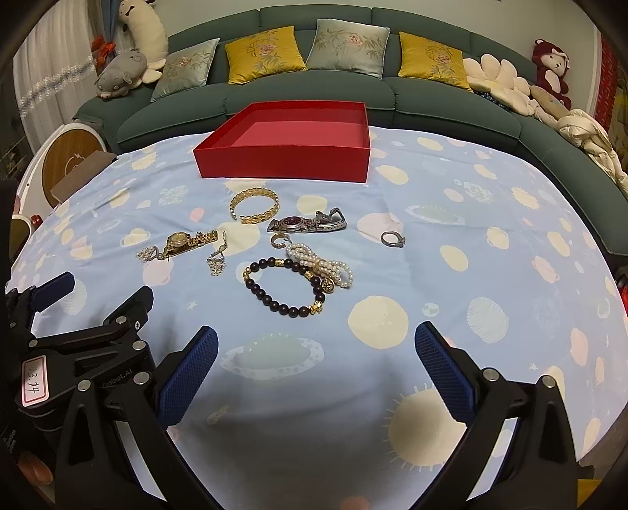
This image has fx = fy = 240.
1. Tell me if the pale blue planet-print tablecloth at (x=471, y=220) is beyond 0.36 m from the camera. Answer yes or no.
no
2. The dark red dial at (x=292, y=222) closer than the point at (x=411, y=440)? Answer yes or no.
no
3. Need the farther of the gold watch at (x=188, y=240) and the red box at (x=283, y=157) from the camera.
the red box
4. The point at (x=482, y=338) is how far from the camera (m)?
0.157 m
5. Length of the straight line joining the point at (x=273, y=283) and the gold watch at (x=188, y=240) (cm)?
10.9 cm
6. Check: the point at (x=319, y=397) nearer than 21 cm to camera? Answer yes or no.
yes
